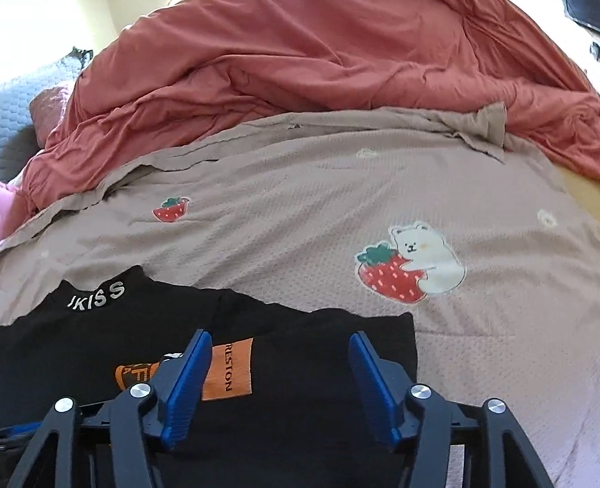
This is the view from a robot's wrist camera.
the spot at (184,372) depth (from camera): 8 cm.
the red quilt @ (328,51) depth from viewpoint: 44 cm.
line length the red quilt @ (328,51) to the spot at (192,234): 42 cm.
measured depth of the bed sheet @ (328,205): 30 cm.
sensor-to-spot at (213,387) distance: 16 cm.
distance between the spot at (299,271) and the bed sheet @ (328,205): 9 cm.
